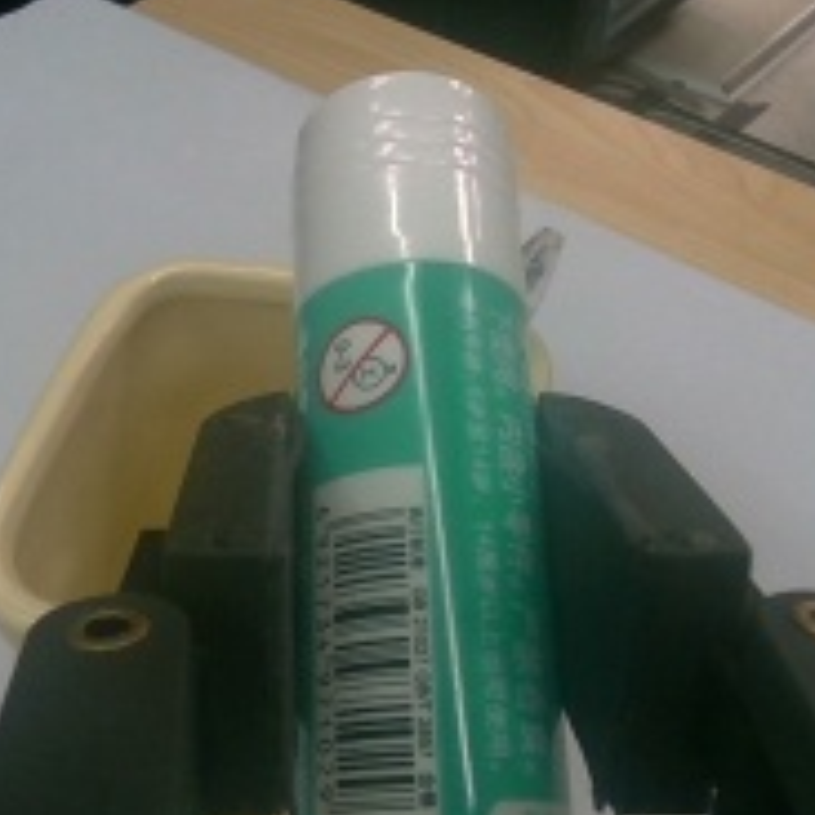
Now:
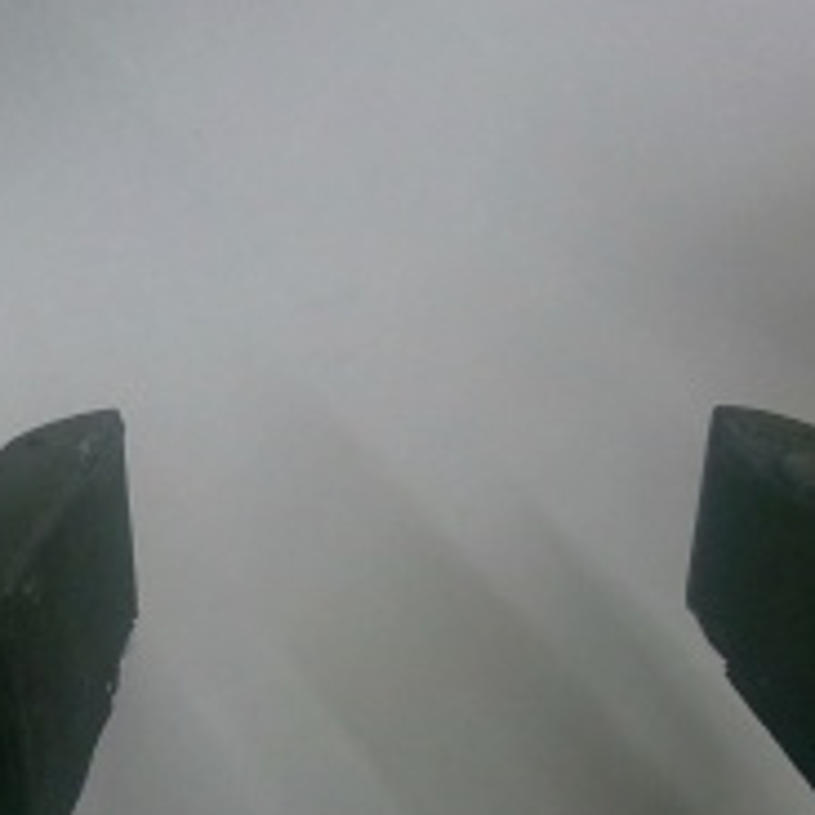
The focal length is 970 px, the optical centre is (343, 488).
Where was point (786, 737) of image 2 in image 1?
on the gripper
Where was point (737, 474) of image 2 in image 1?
on the gripper
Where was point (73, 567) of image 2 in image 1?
on the gripper
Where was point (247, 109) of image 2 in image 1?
out of view
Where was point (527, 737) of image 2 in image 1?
out of view
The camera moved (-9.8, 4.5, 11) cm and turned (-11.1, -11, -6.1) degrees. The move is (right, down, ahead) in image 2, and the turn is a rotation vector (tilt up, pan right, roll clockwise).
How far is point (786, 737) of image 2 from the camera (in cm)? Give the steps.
In image 1: it moves with the camera, so can't triangulate
Estimated depth ≈ 8.6 cm
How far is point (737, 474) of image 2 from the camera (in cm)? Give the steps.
In image 1: it moves with the camera, so can't triangulate
Estimated depth ≈ 9.1 cm
